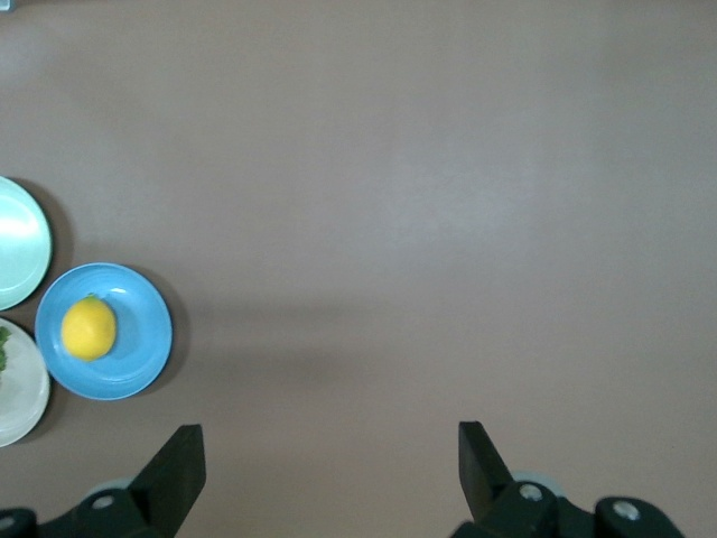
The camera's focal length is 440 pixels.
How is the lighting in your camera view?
Fairly even, with soft shadows and some glare.
Depth estimate for the lemon at (90, 330), please. (Unit: millimeters)
about 581 millimetres
How distant is the lemon at (90, 330) from the blue plate at (140, 336), in millimeters?
about 66 millimetres
How far from the camera would you say the blue plate at (140, 336) is, in millimeters?
about 627 millimetres
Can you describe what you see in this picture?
Three plates sit at the left of a plain greyish-beige surface, a blue one holding a yellow lemon, a white one with something green on it and a pale turquoise one, with two black gripper fingers at the bottom edge.
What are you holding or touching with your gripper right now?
Nothing, the gripper is empty.
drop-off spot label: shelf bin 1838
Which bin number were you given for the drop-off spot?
The drop-off spot is bin 1838.
